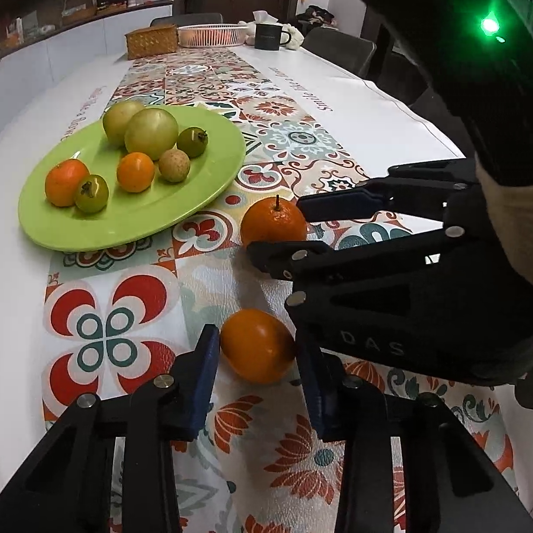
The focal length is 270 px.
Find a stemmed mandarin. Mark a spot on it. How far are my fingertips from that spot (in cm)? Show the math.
Where the fingertips would meet: pixel (256, 334), depth ≈ 13.1 cm
Stemmed mandarin: pixel (273, 224), depth ≈ 14.7 cm
Ahead = object depth - fingertip depth = 14.7 - 13.1 = 1.6 cm
Right of the fingertips ≈ 1.0 cm
Down from the fingertips ≈ -5.7 cm
Total distance = √(ahead² + right² + down²) = √(1.6² + 1.0² + (-5.7)²) = 6.0 cm
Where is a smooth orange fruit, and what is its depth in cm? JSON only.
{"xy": [258, 345], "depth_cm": 10.9}
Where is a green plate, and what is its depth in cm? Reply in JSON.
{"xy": [139, 226], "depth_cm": 15.6}
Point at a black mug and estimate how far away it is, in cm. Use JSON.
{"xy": [269, 36], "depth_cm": 61.0}
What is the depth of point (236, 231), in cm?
18.4
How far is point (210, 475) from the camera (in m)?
0.097
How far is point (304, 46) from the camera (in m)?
0.741
